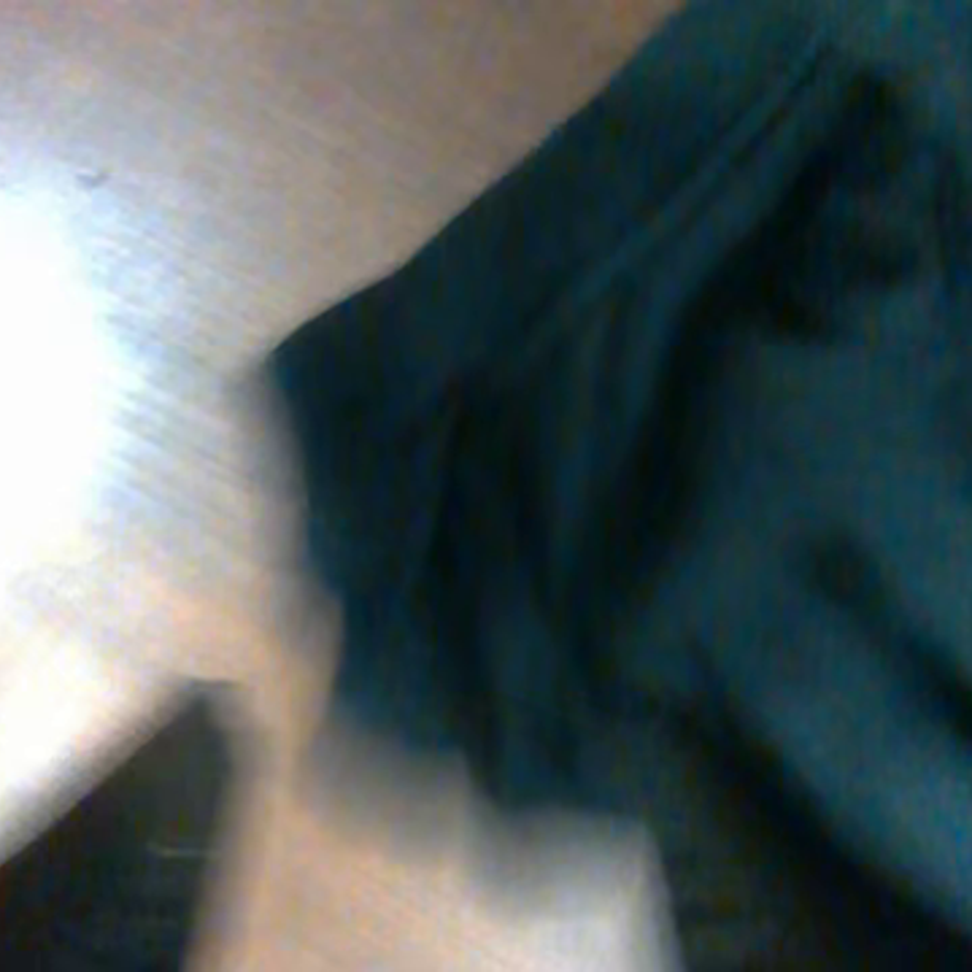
In the gripper's own frame, what is the left/right and up/down move toward the cloth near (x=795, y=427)?

7 centimeters to the right, then 1 centimeter up

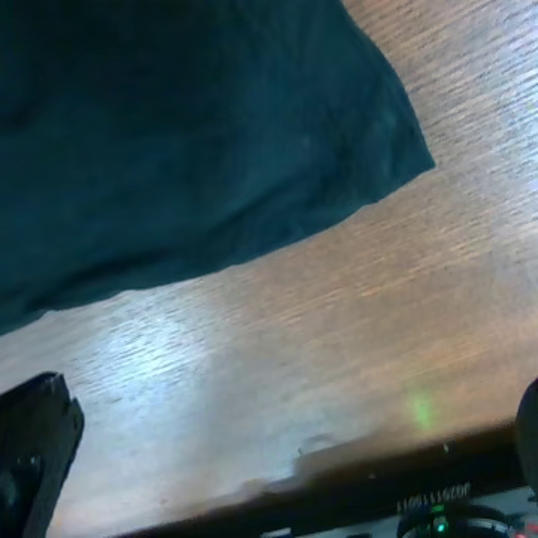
In the gripper's own frame, what is the left/right and up/down move toward the cloth near (x=85, y=148)?

8 centimeters to the left, then 4 centimeters up

